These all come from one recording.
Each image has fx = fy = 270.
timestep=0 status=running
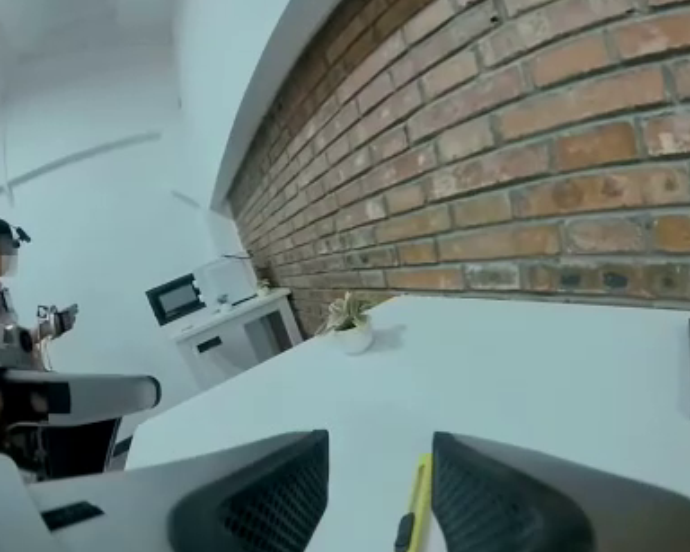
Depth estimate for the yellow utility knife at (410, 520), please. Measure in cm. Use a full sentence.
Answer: The z-distance from the camera to the yellow utility knife at (410, 520) is 12.1 cm.
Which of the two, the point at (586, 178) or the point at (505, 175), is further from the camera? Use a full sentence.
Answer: Comparing the point at (505, 175) and the point at (586, 178), the more distant object is the point at (505, 175).
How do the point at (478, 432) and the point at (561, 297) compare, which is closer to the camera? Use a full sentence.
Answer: Between the point at (478, 432) and the point at (561, 297), the one that comes first in depth is the point at (478, 432).
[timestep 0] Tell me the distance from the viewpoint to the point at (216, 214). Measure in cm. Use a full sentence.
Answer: The point at (216, 214) lies at roughly 192.8 cm from the camera.
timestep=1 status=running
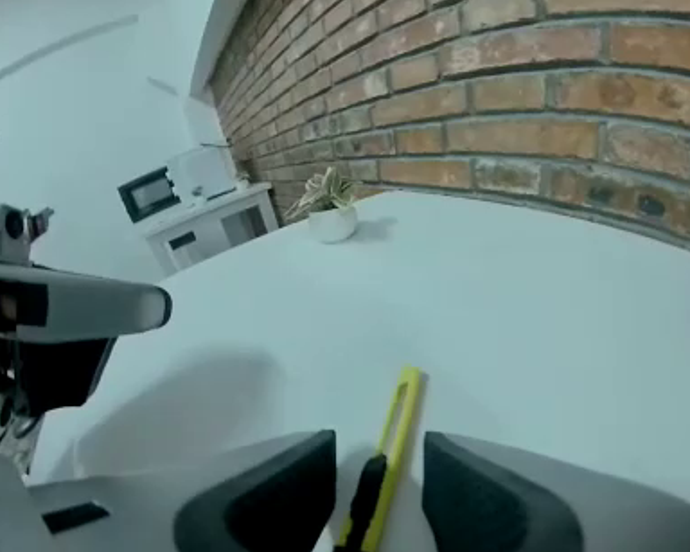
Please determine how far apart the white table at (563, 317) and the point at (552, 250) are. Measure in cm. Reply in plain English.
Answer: Straight-line distance, the white table at (563, 317) to the point at (552, 250): 10.7 cm.
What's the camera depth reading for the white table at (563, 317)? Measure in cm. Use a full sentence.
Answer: The range from the camera to the white table at (563, 317) is 14.2 cm.
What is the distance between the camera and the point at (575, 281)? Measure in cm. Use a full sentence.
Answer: Looking through the camera, the point at (575, 281) is about 16.9 cm away.
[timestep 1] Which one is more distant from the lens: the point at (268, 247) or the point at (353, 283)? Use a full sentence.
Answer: Between the point at (268, 247) and the point at (353, 283), the greater distance from the camera belongs to the point at (268, 247).
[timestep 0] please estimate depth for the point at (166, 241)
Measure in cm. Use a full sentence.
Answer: Relative to the camera, the point at (166, 241) sits at a depth of 182.4 cm.
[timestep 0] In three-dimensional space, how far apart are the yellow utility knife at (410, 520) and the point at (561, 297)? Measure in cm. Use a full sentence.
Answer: The yellow utility knife at (410, 520) and the point at (561, 297) sit about 37.0 cm from each other.
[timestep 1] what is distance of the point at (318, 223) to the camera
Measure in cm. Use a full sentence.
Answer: Along the camera's viewing axis, the point at (318, 223) is 32.8 cm out.
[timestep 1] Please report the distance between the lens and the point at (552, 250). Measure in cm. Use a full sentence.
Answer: From where the picture was taken, the point at (552, 250) is about 21.6 cm away.
